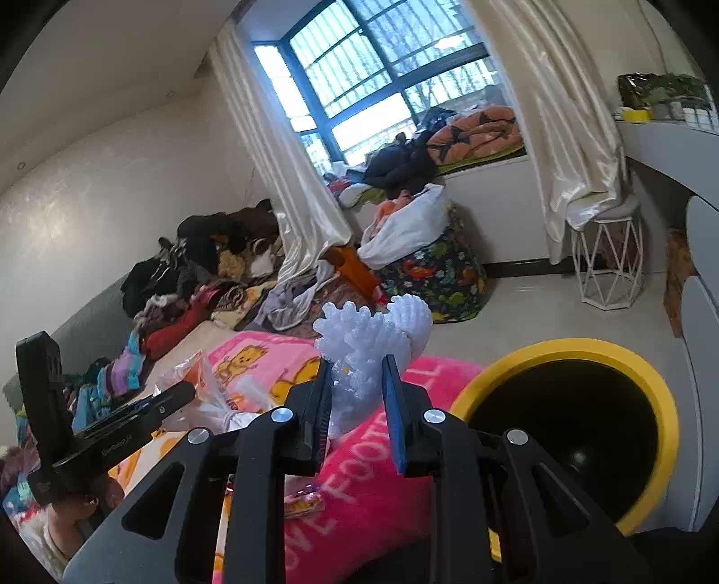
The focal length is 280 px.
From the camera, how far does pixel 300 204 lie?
5.846ft

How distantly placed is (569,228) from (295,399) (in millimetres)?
1275

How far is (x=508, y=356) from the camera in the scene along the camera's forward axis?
0.997 ft

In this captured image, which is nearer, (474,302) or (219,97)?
(474,302)

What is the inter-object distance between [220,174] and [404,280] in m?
2.31

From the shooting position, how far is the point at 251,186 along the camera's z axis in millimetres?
2175

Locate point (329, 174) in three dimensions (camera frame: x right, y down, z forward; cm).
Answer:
(-24.3, -101.2, 217.0)

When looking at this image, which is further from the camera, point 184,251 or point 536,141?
point 184,251

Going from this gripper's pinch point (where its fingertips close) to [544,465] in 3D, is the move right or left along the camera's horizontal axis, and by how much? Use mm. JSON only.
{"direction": "right", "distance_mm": 48}

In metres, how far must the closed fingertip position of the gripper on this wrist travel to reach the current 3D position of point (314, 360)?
0.43

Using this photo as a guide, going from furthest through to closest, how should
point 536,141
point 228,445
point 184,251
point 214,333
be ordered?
point 184,251 → point 214,333 → point 536,141 → point 228,445

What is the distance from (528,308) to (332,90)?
2473 mm

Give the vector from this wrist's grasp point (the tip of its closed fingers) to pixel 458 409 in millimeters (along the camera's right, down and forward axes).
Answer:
(110, 92, 144)

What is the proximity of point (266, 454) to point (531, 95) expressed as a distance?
1282 millimetres

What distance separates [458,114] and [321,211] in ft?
3.51

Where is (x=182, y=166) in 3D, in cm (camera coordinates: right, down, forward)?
(-172.5, -125.9, 209.6)

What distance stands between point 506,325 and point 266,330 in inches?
53.91

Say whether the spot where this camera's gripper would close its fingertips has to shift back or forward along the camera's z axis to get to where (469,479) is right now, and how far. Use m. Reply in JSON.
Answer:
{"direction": "back", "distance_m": 0.079}

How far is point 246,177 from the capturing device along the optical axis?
2.22 meters

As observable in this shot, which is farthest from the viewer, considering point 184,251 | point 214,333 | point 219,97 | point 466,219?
point 219,97

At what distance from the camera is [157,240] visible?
1932 millimetres

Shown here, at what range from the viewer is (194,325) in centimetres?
151.5

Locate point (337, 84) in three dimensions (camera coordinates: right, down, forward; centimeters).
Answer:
(-19.1, -197.3, 204.0)

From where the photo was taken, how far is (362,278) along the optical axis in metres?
1.81

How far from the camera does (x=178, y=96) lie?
1865 millimetres

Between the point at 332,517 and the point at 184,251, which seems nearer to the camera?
the point at 332,517

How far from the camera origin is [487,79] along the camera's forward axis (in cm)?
135.5
